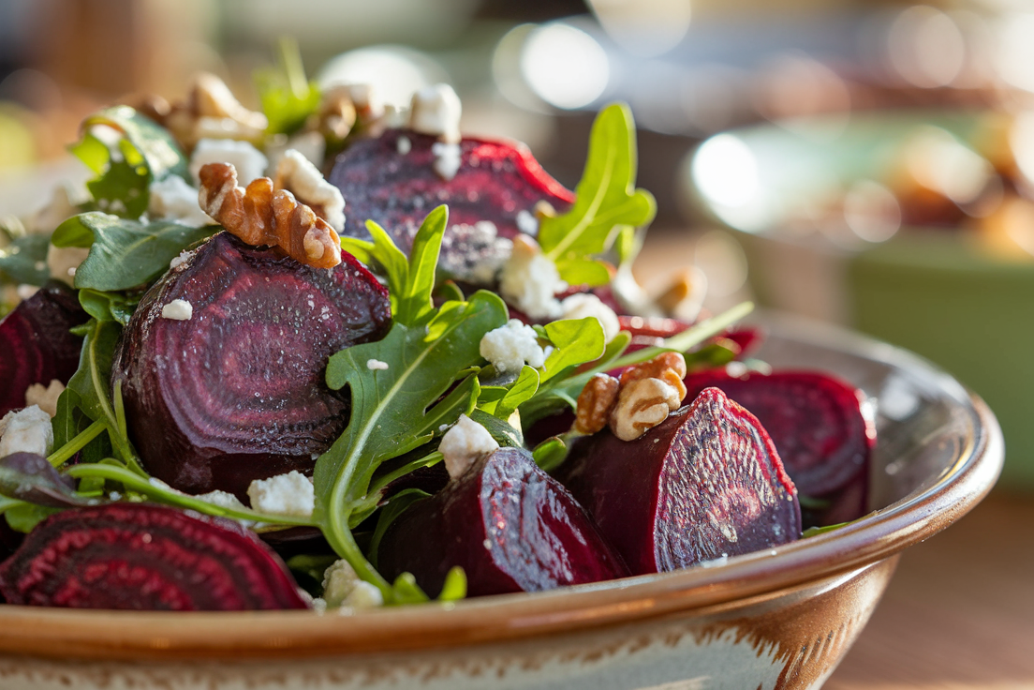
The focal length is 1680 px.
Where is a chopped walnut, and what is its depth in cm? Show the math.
Position in the image: (267, 217)
Endpoints: (199, 174), (341, 257)
Apparent size = √((341 − 199)² + (257 − 174)²) = 164 px
Real size ≈ 2.9 cm
Distance from the camera = focal length × real size / apparent size = 1680 × 2.9 / 164 = 29.7 cm
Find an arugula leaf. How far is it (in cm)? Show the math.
Position in the image: (599, 201)
Endpoints: (569, 283), (630, 112)
Apparent size = √((630 − 569)² + (283 − 112)²) = 182 px
Real size ≈ 4.0 cm
Distance from the camera = focal length × real size / apparent size = 1680 × 4.0 / 182 = 36.9 cm
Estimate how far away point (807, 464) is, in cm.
36.3
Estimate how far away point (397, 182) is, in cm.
35.5
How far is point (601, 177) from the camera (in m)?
0.38
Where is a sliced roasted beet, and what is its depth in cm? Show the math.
Position in the image: (146, 562)
Endpoints: (1, 564), (286, 570)
Apparent size = √((286 − 1)² + (570 − 564)²) = 285 px
Real size ≈ 4.5 cm
Distance from the camera = focal length × real size / apparent size = 1680 × 4.5 / 285 = 26.5 cm
